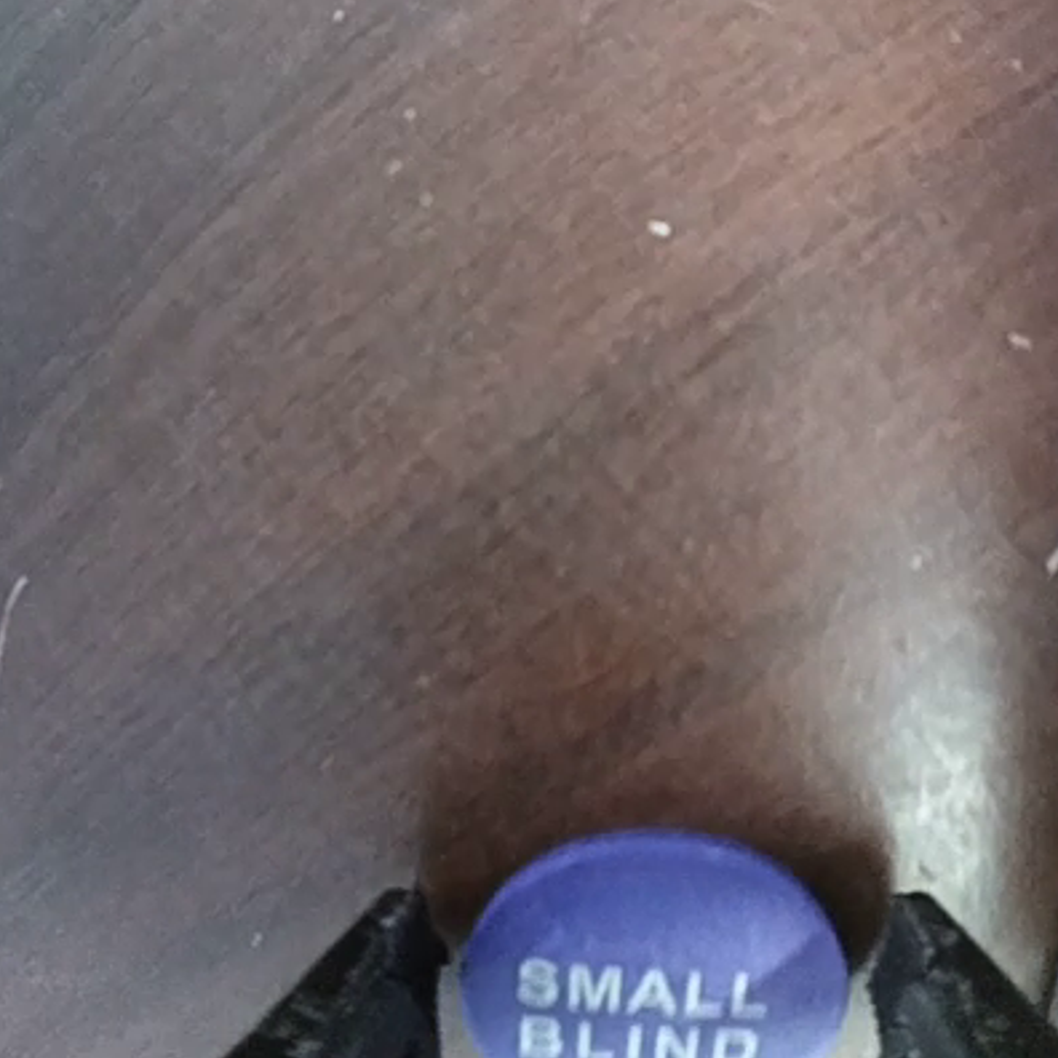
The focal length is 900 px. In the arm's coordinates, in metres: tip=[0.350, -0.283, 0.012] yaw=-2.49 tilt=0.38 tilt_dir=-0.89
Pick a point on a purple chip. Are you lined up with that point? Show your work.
Purple chip: pixel (642, 957)
Spot straight below the gripper: (655, 942)
Error right in the image: about -0.002 m
Error up in the image: about 0.001 m
Image right, in the arm's axes = (cos(yaw), sin(yaw)) = (cos(-2.49), sin(-2.49)) = (-0.795, -0.606)
Image up, in the arm's axes = (-sin(yaw), cos(yaw)) = (0.606, -0.795)
Move = error right * image right + error up * image up = -0.002 * (-0.795, -0.606) + 0.001 * (0.606, -0.795) = (0.002, 0.000) m
Target = tip + move = (0.350, -0.283) + (0.002, 0.000) = (0.352, -0.283) m
Length of the move = sqrt(0.002^2 + 0.000^2) = 0.002 m
Lined up (within 0.02 m)? 0.002 < 0.02, so yes
